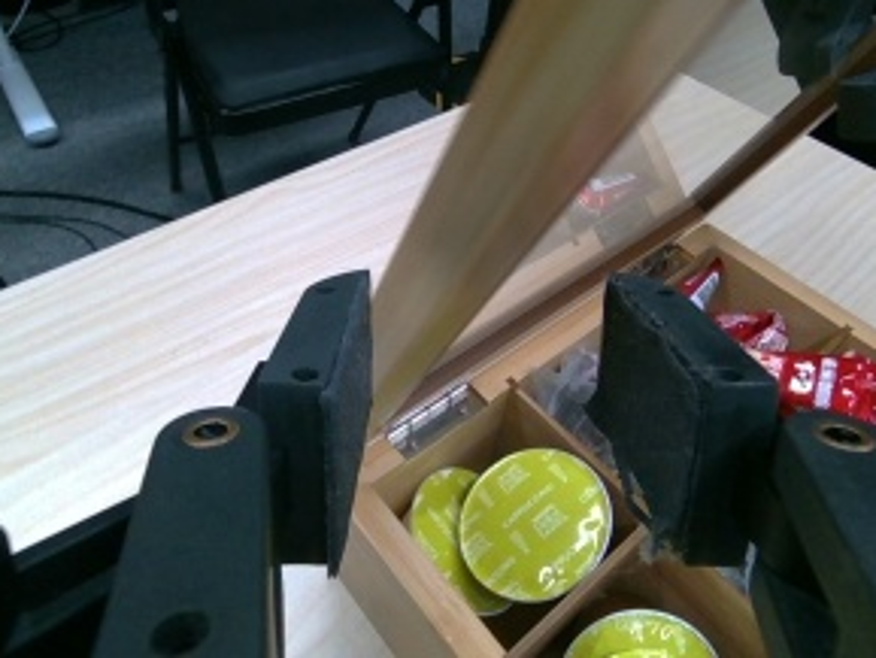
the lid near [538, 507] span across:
2.0 in.
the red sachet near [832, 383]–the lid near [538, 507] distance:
4.7 in.
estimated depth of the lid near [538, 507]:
8.8 in.
